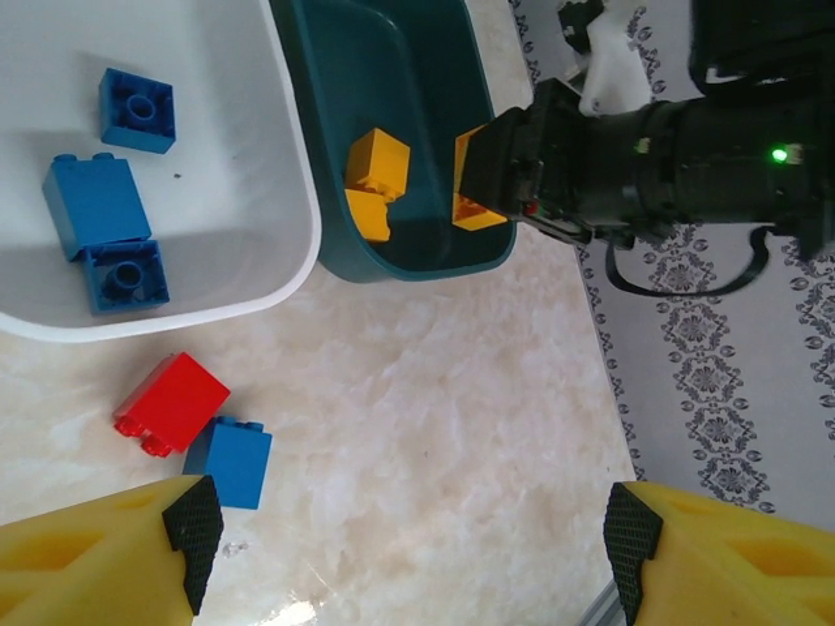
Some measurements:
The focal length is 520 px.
to line up with the gripper, the blue brick at pixel <232, 459> should go in the frame to the right.
Comparing the red brick at pixel <170, 402> and the white bin at pixel <236, 170>, the object at the smaller distance from the gripper's fingertips is the red brick.
In image terms, the vertical direction the blue brick at pixel <232, 459> must move to reach the white bin at pixel <236, 170> is up.
